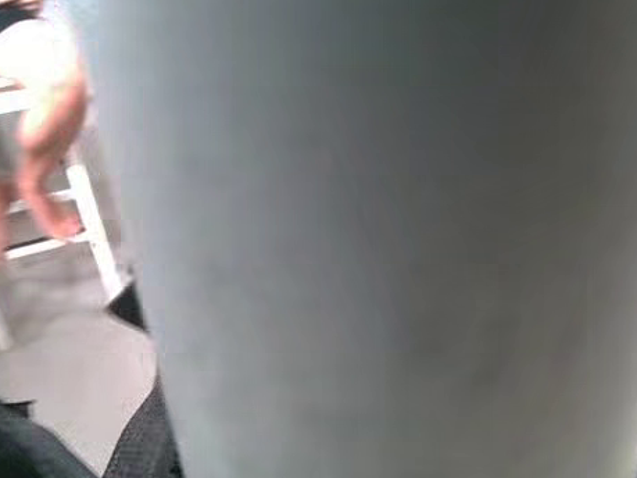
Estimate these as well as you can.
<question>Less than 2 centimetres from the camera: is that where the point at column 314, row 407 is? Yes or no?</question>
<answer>No.</answer>
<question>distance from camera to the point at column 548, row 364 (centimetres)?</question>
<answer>The depth is 4.8 centimetres.</answer>
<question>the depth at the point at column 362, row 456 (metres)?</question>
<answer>It's roughly 0.053 metres from the lens.</answer>
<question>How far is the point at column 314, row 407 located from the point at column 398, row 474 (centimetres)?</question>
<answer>approx 1.1 centimetres</answer>
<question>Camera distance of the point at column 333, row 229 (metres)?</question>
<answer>Roughly 0.044 metres.</answer>
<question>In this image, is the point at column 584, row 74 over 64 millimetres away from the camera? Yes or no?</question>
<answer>No.</answer>
